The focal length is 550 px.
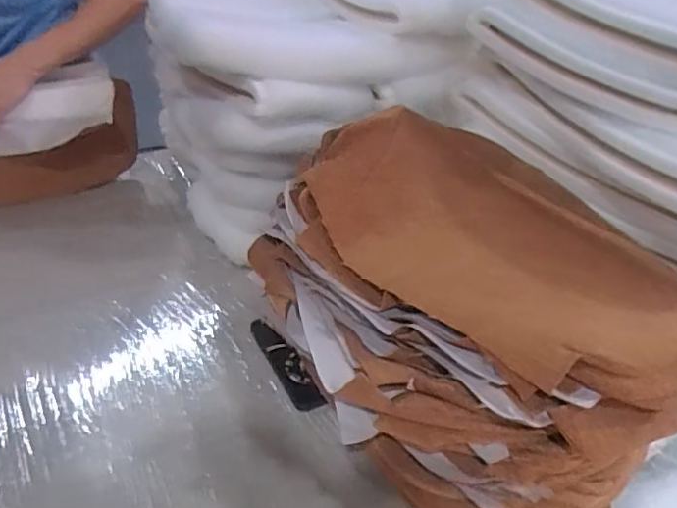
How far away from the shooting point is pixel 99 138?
1.020m

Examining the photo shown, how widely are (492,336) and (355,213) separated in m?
0.223

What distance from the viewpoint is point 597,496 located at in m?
0.537

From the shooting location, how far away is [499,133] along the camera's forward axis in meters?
0.809

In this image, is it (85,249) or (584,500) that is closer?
(584,500)

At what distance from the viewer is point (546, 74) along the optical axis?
2.295ft

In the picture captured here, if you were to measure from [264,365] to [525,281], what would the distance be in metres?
0.367

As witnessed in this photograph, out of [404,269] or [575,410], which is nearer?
[575,410]

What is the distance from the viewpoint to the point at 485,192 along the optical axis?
2.300ft

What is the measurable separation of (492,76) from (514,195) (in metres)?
0.205

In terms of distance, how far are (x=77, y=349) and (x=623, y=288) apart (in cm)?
67.5

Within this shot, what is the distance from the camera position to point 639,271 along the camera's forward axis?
1.936 ft

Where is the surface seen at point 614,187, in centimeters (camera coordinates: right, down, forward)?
(33.1, -8.2, 68.1)

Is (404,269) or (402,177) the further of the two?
(402,177)

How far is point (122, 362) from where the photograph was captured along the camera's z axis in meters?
0.742

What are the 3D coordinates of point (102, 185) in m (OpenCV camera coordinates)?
(-0.475, -0.137, 1.061)

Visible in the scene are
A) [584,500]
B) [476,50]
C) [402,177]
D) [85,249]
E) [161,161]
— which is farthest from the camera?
[161,161]

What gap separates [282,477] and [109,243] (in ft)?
1.745

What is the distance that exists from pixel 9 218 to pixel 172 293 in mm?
378

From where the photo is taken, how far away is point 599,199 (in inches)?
27.75

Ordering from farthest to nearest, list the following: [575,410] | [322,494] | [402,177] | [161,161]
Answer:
[161,161]
[402,177]
[322,494]
[575,410]

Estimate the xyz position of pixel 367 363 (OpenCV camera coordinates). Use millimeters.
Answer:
(27, 106, 549)

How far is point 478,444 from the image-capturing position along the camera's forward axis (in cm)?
51.3
